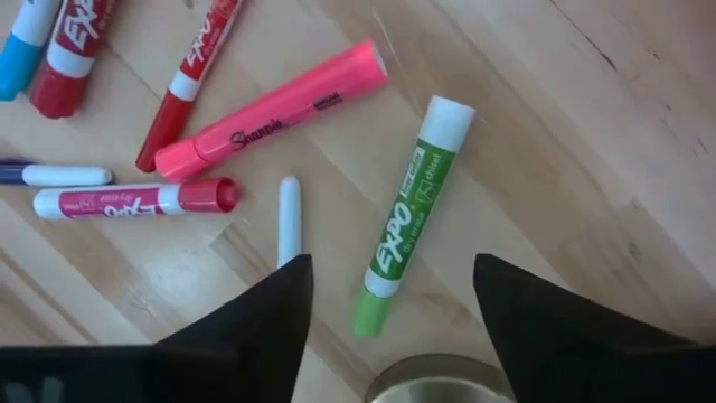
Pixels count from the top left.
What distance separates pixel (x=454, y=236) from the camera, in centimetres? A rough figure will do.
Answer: 17 centimetres.
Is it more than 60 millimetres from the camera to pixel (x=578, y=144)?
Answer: Yes.
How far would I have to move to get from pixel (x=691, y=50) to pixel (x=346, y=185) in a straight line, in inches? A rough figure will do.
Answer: 6 inches.
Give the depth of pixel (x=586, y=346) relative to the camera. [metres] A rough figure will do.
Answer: 0.06 metres.
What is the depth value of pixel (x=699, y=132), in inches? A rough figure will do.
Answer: 5 inches.
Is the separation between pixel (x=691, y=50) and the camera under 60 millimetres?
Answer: No.
